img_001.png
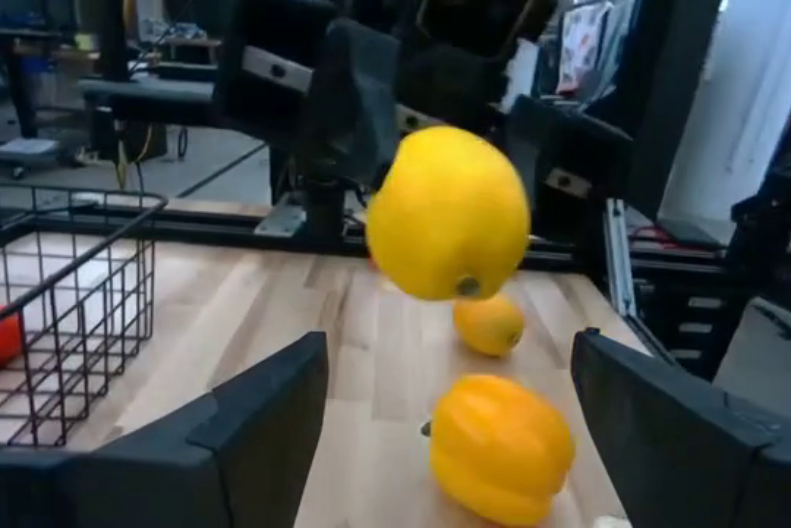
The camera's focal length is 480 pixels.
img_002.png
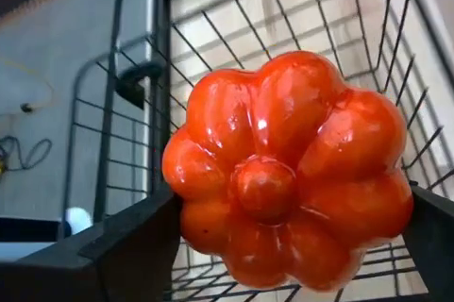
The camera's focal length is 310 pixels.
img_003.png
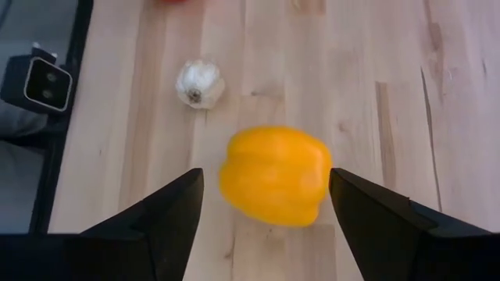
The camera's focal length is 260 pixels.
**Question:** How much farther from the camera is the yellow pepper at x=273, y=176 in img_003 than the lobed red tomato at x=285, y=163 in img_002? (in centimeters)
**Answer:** 8.4

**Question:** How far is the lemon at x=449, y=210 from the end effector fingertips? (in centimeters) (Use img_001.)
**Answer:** 3.8

